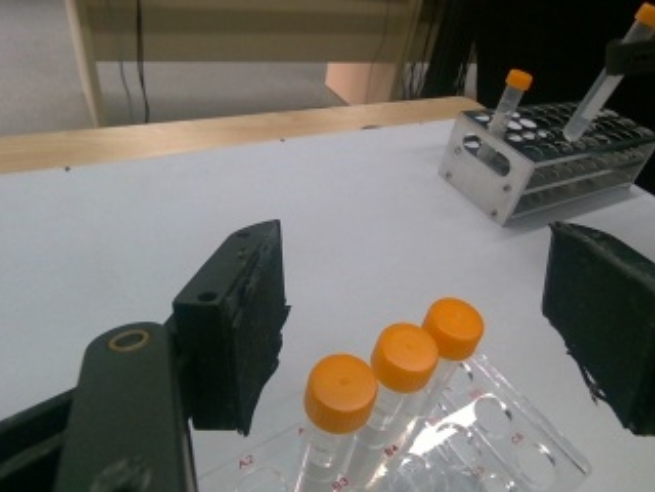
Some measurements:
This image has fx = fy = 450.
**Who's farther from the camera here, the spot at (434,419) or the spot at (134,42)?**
Comparing how far the spot at (434,419) and the spot at (134,42) are from the camera, the farther is the spot at (134,42).

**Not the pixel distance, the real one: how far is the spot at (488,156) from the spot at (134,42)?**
The distance from the spot at (488,156) to the spot at (134,42) is 1.326 meters.

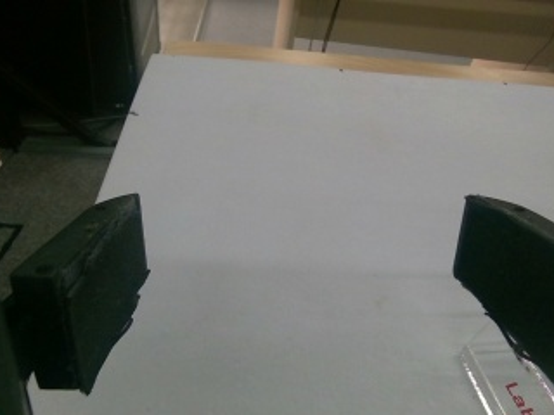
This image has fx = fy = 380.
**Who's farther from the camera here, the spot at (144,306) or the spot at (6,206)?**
Comparing how far the spot at (144,306) and the spot at (6,206) are from the camera, the farther is the spot at (6,206).

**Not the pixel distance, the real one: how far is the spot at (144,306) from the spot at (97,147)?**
The distance from the spot at (144,306) to the spot at (97,147) is 1.386 meters.

